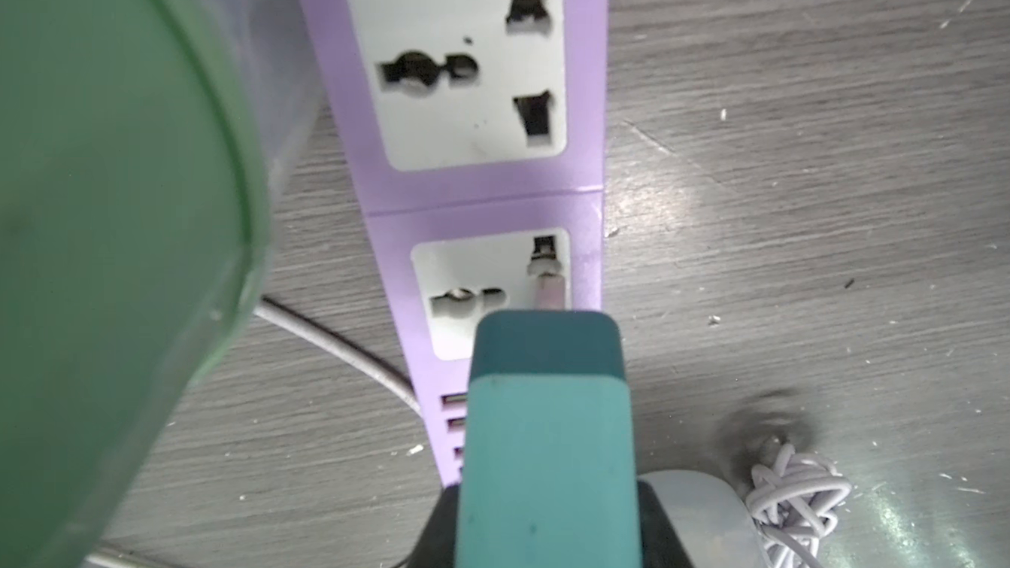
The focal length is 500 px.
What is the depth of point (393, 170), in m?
0.094
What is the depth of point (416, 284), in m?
0.109
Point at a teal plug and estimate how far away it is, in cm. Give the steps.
Position in the image: (547, 543)
Opposite edges: (462, 483), (635, 485)
Size in the image = √((635 - 462)² + (485 - 483)²) = 173 px
Real size ≈ 2.4 cm
Distance = focal length × real size / size in the image = 500 × 2.4 / 173 = 6.9 cm
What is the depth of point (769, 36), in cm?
11.7
